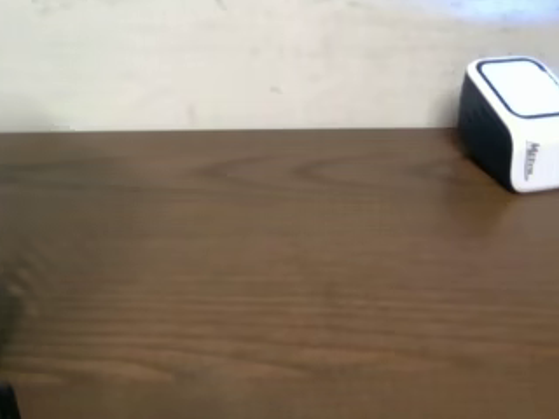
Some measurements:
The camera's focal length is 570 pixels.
direct distance the spot at [241, 273]–the spot at [407, 58] (centimetres): 32.5
viewer distance to the spot at [89, 187] (centimetres): 51.3
the spot at [439, 182] depth from viewpoint (centimetres): 52.3
camera depth of the spot at [241, 273] (centimetres): 40.7
the spot at [407, 58] distance from viewpoint (centimetres): 60.0
the spot at [378, 330] camera range (centimetres): 35.7
closest to lens, the spot at [63, 53] or the spot at [308, 280]: spot at [308, 280]
